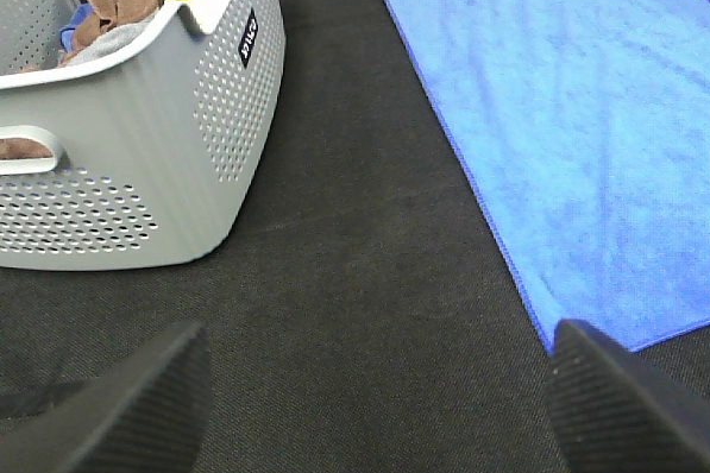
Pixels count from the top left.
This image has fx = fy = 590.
Q: Where does the perforated grey basket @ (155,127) sit, left or right, with respect to the gripper?
A: Left
Q: How far ahead of the fingertips, in the direction they point, is the perforated grey basket, in inches? Round it.
A: 9 inches
